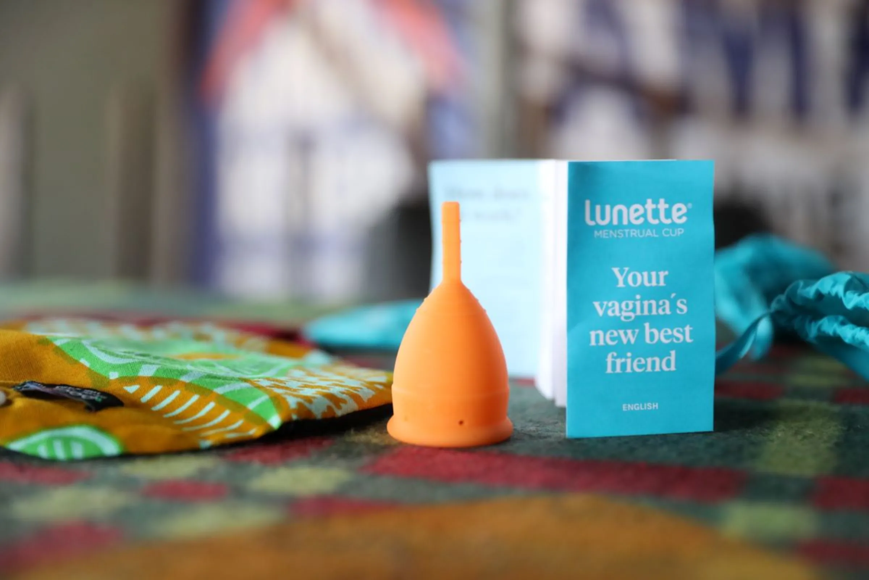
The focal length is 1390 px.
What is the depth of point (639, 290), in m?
0.413
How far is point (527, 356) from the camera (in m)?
0.516
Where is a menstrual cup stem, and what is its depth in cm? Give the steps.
Position in the image: (451, 241)
Edge pixels: (449, 202), (453, 280)
Size in the image = sqrt((453 - 449)**2 + (280 - 202)**2) = 78 px
Physical size ~ 2.3 cm
Depth = focal length * physical size / size in the image = 1390 * 2.3 / 78 = 41.0 cm
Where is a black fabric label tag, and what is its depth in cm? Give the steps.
Position in the image: (70, 394)
Edge pixels: (13, 387), (122, 402)
Size in the image = sqrt((122 - 13)**2 + (402 - 387)**2) = 110 px
Physical size ~ 3.2 cm
Depth = focal length * physical size / size in the image = 1390 * 3.2 / 110 = 40.4 cm
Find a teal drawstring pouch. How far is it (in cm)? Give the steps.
Position in the image: (760, 282)
Edge pixels: (725, 323), (794, 243)
Size in the image = sqrt((794 - 725)**2 + (323 - 243)**2) = 106 px
Physical size ~ 4.5 cm
Depth = focal length * physical size / size in the image = 1390 * 4.5 / 106 = 59.0 cm
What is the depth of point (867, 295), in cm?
42.1
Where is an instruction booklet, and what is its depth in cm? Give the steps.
Position in the image: (593, 282)
Edge pixels: (494, 162), (711, 429)
Size in the image = sqrt((711 - 494)**2 + (429 - 162)**2) = 344 px
Physical size ~ 10.2 cm
Depth = focal length * physical size / size in the image = 1390 * 10.2 / 344 = 41.2 cm
